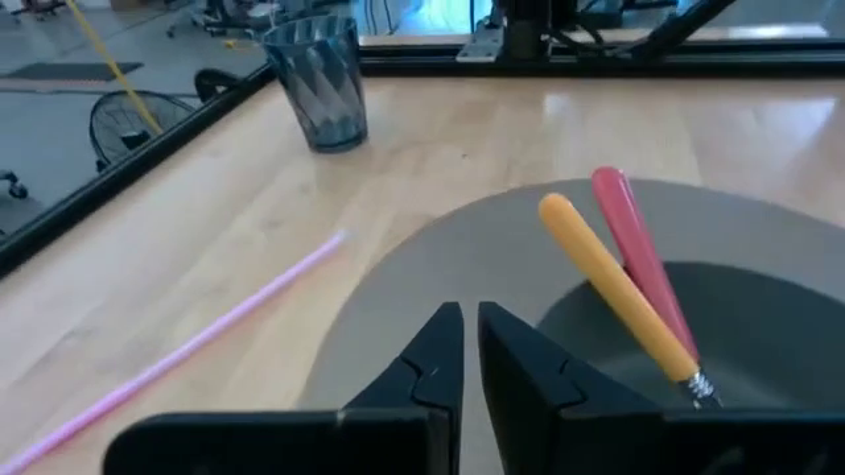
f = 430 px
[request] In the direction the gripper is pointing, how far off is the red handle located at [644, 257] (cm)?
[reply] 8.1 cm.
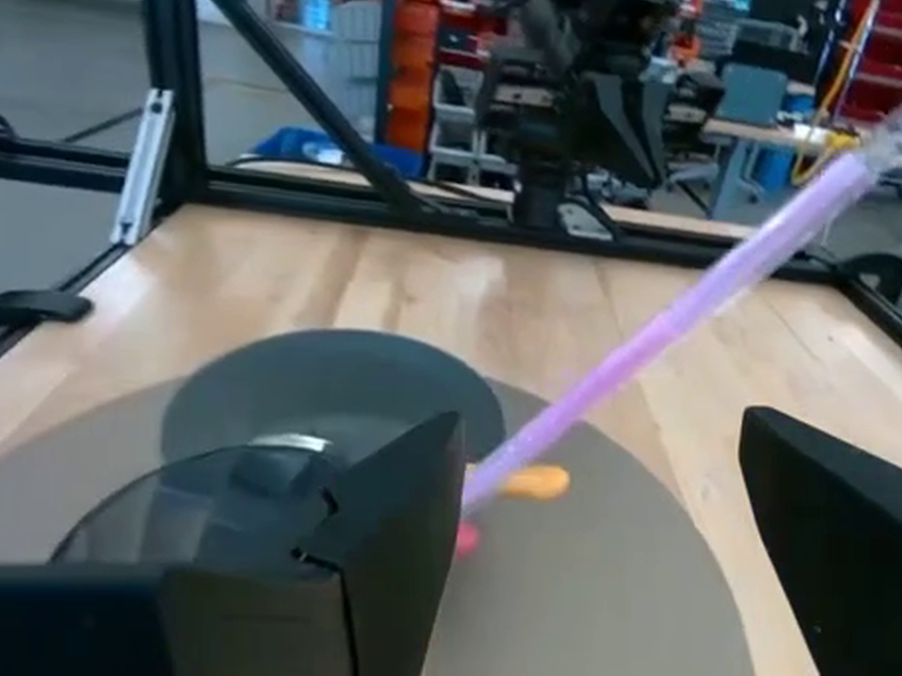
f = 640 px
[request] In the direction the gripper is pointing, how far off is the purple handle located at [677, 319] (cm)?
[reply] 4.2 cm.
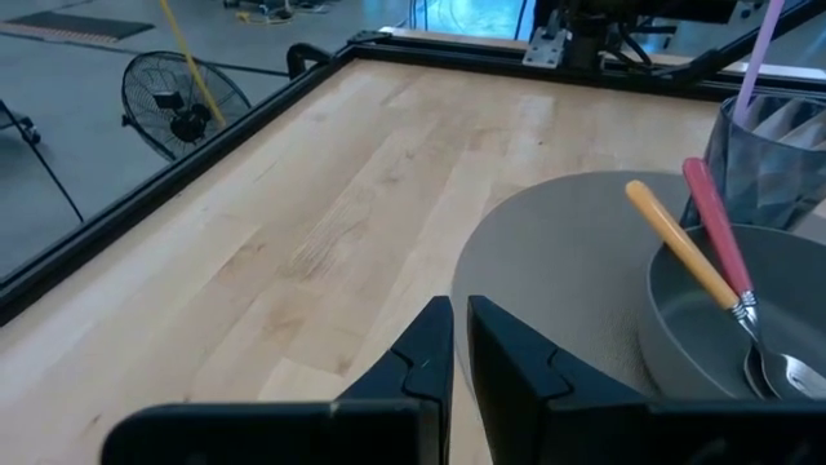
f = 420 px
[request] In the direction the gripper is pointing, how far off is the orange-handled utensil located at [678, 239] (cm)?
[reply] 15.2 cm.
